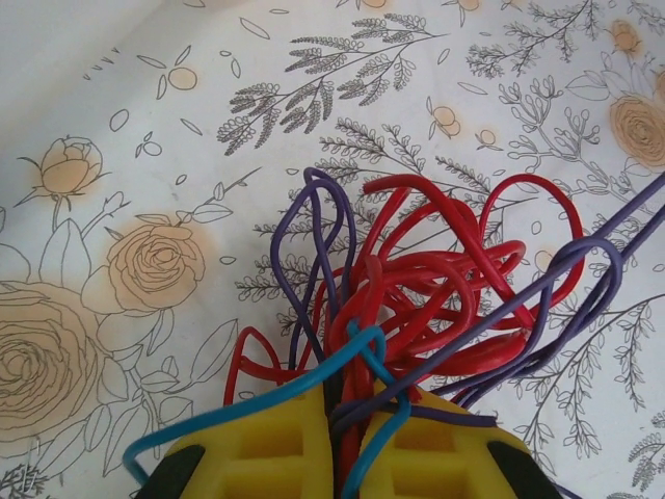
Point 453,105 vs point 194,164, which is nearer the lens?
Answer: Point 194,164.
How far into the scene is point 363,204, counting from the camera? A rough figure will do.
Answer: 142 mm.
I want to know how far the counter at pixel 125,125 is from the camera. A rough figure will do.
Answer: 128 mm.
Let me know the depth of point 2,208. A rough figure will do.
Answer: 112 mm.
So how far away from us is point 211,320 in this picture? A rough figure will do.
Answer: 119 mm.
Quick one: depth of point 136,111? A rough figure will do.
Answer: 130 mm.
